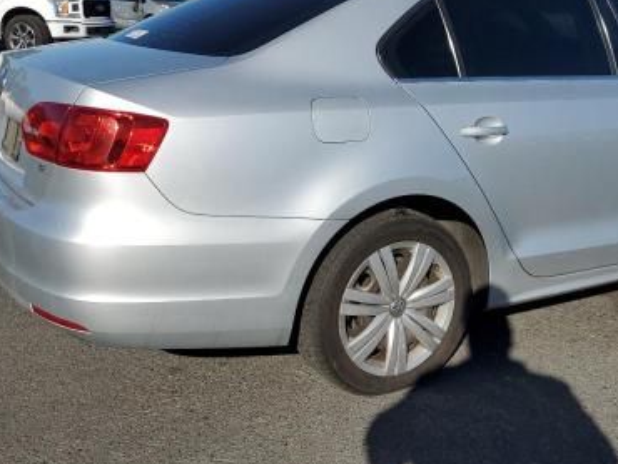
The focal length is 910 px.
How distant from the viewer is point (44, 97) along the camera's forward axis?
3182 millimetres

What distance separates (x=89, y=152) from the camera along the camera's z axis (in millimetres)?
2986

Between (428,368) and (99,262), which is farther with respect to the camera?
(428,368)

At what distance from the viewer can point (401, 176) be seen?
3.24m

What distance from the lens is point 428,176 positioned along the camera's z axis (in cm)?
331

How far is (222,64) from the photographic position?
3.22m

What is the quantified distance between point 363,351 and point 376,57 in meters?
1.10

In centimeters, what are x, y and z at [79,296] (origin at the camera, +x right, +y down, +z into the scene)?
(-74, 21, 304)

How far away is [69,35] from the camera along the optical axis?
16230 mm

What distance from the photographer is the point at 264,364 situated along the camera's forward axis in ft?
12.5

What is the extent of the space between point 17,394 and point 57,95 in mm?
1179

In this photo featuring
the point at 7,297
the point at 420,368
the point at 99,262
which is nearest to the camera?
the point at 99,262

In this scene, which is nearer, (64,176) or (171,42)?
(64,176)

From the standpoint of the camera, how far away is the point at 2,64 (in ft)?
12.6

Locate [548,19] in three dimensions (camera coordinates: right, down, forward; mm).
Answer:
(1041, -927, 3838)

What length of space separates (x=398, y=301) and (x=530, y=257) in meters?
0.65

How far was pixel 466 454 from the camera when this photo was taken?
3084mm

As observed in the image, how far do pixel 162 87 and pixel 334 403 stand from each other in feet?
4.42

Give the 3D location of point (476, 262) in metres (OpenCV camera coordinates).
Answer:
(0.67, 0.12, 3.61)

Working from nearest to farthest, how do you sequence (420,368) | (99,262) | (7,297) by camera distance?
(99,262) → (420,368) → (7,297)

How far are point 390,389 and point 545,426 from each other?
605 millimetres

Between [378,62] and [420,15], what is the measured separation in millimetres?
317

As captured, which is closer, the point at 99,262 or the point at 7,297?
the point at 99,262
